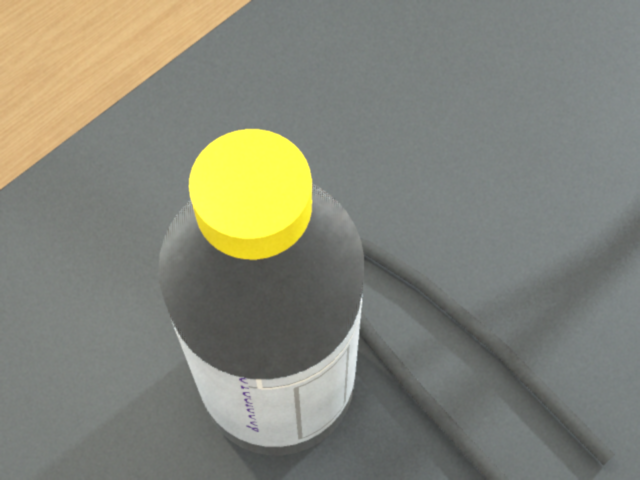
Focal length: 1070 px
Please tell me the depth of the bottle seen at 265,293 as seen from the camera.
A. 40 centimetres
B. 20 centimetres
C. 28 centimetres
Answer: C. 28 centimetres
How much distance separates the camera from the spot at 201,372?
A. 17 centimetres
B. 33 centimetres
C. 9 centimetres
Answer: B. 33 centimetres
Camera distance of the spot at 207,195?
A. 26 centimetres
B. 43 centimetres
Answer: A. 26 centimetres
